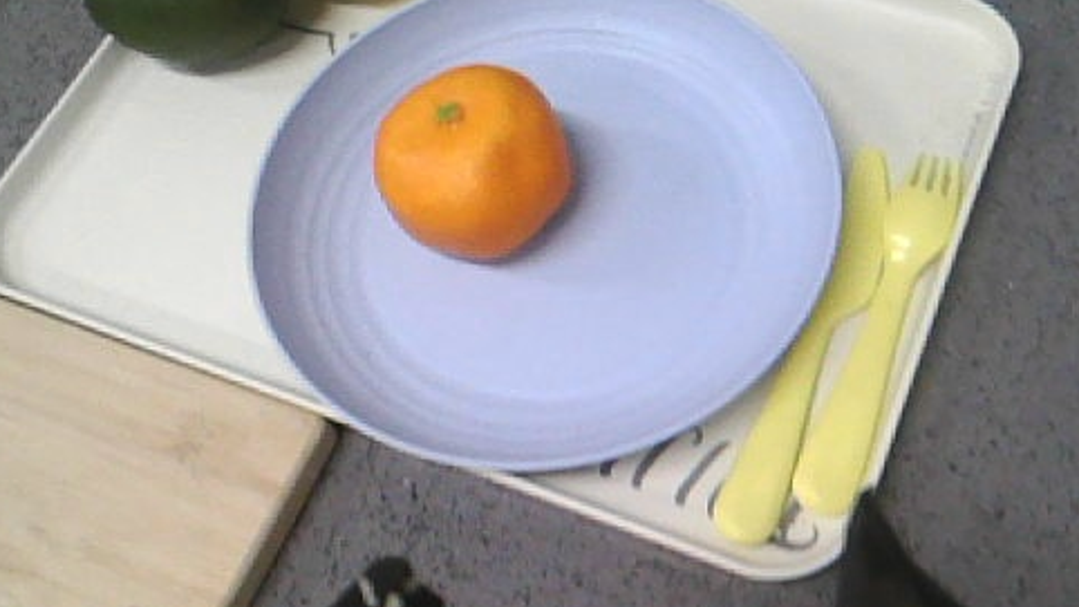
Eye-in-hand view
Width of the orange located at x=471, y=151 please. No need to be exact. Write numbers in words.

Seven centimetres.

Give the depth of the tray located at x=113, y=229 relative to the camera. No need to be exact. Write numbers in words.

Forty-seven centimetres.

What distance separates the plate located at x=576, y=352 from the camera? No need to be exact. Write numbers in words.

Forty-three centimetres.

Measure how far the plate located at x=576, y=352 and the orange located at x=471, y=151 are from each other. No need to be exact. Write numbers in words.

Nine centimetres.

